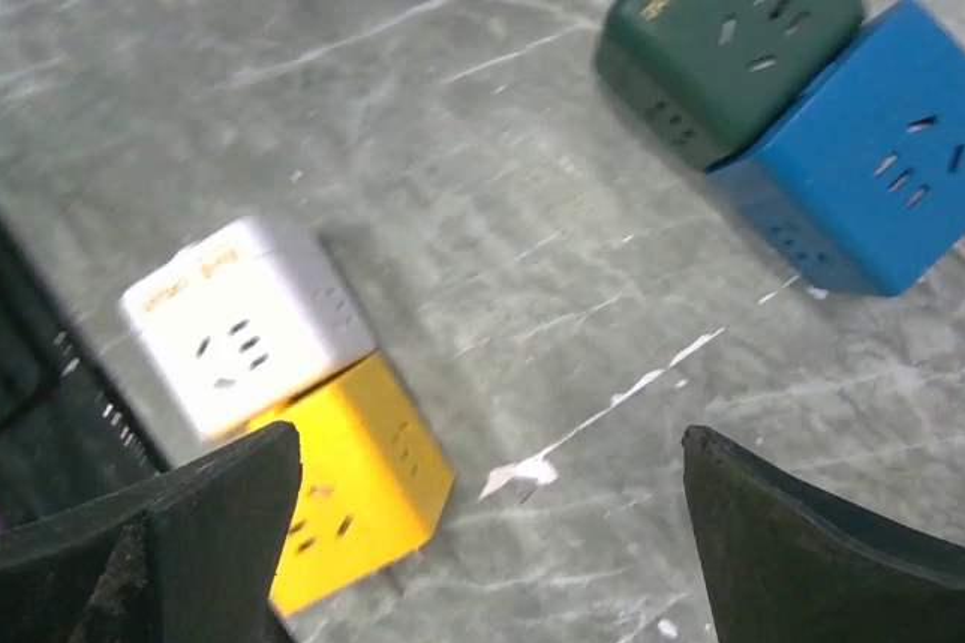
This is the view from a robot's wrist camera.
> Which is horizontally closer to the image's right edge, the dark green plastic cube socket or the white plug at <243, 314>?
the dark green plastic cube socket
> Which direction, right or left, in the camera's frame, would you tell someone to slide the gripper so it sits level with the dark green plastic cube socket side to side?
right
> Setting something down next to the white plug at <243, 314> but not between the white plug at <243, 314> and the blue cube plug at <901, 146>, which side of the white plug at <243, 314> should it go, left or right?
left
